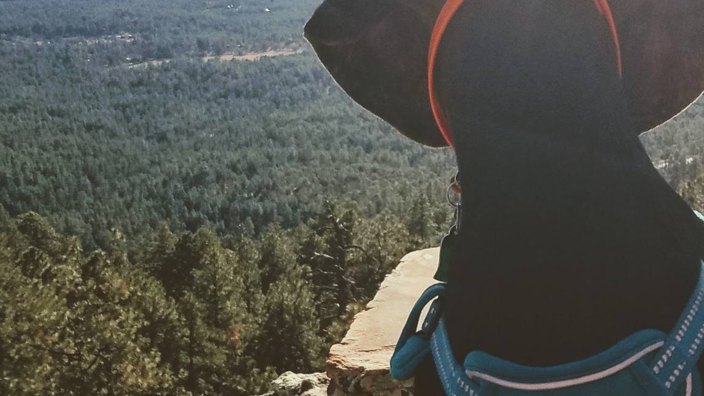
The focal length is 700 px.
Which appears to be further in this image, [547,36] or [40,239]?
[40,239]

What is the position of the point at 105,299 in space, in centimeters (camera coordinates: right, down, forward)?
(-497, 203, 1408)

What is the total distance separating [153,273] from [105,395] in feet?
51.2

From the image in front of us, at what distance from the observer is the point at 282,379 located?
7.47 meters

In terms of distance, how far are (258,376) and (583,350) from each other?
18.1 metres

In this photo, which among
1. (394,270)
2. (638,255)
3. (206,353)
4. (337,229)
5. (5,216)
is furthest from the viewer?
(5,216)

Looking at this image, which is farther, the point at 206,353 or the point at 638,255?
the point at 206,353

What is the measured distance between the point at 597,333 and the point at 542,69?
18.6 inches

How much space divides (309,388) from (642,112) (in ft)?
20.0

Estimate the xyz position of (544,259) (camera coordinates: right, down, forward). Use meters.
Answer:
(0.33, 0.10, 1.20)

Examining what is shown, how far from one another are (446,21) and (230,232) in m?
65.9

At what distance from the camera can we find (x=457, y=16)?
1.36 metres

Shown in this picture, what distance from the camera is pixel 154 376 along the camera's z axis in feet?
40.4

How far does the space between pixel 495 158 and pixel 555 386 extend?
41cm

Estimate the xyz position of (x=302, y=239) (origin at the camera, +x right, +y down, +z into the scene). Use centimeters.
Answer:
(-248, 203, 3475)

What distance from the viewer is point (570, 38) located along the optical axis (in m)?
1.29

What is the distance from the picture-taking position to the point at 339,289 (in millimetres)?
25553

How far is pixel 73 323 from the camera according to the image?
12.4 metres

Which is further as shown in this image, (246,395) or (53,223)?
(53,223)

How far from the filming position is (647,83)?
146 cm

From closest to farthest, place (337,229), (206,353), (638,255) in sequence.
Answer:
(638,255) → (206,353) → (337,229)

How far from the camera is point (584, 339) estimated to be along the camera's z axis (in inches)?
45.4

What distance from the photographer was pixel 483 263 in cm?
125
